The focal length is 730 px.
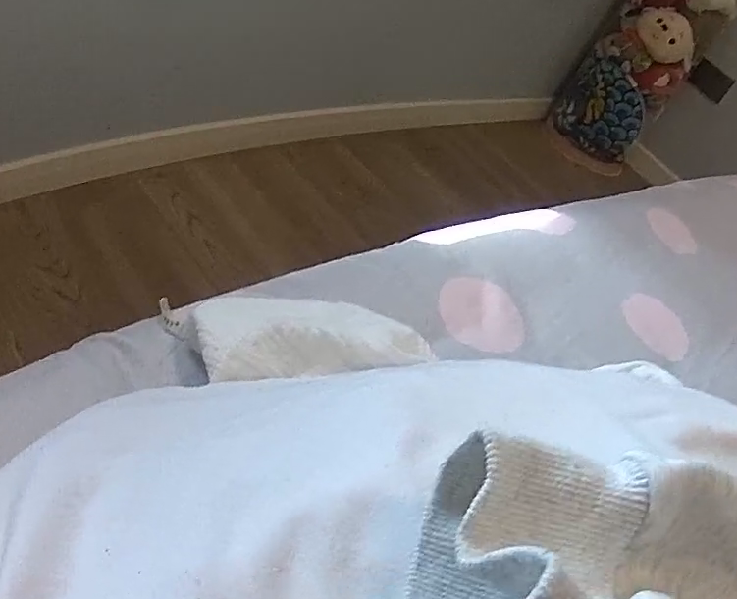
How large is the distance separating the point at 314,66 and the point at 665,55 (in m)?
0.94

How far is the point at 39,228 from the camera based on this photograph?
3.548ft

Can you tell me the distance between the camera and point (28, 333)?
941 mm

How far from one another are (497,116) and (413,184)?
0.49 metres

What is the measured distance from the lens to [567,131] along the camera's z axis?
1952 millimetres

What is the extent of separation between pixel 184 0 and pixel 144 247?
400 mm

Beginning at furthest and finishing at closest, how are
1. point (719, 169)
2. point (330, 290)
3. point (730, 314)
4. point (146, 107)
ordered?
1. point (719, 169)
2. point (146, 107)
3. point (730, 314)
4. point (330, 290)

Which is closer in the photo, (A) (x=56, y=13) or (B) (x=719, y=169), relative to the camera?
(A) (x=56, y=13)

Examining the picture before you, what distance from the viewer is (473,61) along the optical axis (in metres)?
1.66

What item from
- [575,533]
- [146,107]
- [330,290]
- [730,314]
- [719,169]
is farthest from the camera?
[719,169]

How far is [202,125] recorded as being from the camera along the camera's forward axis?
1.31m

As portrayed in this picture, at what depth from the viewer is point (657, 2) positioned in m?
1.71

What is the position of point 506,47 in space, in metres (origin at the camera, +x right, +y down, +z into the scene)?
(0.310, -0.626, 1.696)

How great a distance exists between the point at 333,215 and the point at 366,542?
1.16 m

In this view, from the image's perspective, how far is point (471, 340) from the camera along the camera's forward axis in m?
0.48

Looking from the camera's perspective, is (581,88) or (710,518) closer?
(710,518)

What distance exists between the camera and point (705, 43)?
5.767 ft

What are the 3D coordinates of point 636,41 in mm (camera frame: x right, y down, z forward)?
(660, -704, 1746)

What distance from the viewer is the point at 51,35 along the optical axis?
0.97 metres

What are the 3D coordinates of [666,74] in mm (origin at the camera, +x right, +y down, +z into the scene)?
(752, -629, 1763)

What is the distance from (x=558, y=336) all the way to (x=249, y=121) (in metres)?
1.01

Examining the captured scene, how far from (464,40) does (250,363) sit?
54.40 inches

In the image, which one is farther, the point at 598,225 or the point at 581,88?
the point at 581,88
